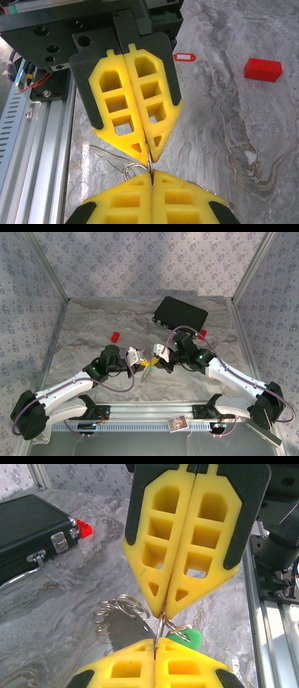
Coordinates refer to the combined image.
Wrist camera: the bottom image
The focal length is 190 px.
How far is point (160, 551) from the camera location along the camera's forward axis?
88 mm

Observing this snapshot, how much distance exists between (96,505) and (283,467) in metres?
0.57

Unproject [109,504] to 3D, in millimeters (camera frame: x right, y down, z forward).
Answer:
(-122, -217, 591)

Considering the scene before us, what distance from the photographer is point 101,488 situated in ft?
2.38

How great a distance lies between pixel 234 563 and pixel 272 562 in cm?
35.7

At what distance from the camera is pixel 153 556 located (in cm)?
9.6

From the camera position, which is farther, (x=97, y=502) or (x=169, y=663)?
(x=97, y=502)

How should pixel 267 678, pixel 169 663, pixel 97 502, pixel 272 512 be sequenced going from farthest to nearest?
pixel 97 502, pixel 267 678, pixel 272 512, pixel 169 663

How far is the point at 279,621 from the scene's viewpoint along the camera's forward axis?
1.022 ft

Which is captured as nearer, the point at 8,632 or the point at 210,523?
the point at 210,523

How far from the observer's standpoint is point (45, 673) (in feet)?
0.83

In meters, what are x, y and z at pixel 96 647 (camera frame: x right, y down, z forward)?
(-0.077, 0.103, 0.279)

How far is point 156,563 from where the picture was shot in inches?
3.99

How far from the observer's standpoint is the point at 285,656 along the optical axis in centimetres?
27.2

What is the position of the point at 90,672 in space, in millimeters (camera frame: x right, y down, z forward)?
(-19, 32, 63)

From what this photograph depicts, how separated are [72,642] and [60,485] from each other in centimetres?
69.7

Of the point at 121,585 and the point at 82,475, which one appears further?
the point at 82,475

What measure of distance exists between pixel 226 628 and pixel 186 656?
0.26 m

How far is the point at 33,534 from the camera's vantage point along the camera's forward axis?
14.10 inches

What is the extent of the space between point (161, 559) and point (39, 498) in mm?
496

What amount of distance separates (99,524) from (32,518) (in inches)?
6.28

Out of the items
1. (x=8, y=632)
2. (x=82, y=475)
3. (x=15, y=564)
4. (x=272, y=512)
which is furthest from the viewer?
(x=82, y=475)

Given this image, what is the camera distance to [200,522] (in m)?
0.08
